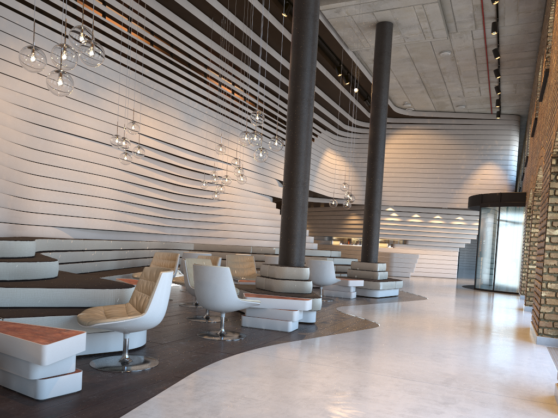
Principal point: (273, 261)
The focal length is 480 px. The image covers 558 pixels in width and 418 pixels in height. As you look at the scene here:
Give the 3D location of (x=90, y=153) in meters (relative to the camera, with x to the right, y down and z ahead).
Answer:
(-2.95, -1.73, 7.76)

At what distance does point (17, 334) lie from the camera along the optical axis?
2.99 m

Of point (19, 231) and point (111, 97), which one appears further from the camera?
point (111, 97)

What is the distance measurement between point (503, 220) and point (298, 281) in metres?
9.14

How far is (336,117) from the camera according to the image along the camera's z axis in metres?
17.0

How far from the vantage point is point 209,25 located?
991cm

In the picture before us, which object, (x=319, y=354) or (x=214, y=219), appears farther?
(x=214, y=219)

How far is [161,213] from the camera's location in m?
10.3

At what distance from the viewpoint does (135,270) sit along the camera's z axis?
345 inches

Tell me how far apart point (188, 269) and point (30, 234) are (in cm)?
250

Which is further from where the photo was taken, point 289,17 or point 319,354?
point 289,17

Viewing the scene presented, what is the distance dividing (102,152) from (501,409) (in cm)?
708

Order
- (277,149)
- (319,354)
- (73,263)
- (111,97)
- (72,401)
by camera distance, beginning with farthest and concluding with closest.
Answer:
(111,97)
(73,263)
(277,149)
(319,354)
(72,401)

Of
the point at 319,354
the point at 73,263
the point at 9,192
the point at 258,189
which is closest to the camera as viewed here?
the point at 319,354

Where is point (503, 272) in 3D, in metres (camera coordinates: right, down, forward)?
(6.34, 0.32, 13.25)

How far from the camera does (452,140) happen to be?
58.2 feet

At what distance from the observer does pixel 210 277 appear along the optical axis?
4.85 m

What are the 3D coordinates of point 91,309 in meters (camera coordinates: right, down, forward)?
(-1.49, 0.40, 3.93)

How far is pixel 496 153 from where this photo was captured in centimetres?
1743

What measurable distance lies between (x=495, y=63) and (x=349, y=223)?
8.65 meters

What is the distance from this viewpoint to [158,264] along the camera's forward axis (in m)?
8.09

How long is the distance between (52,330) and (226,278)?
1.95m

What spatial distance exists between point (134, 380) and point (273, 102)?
11695 mm
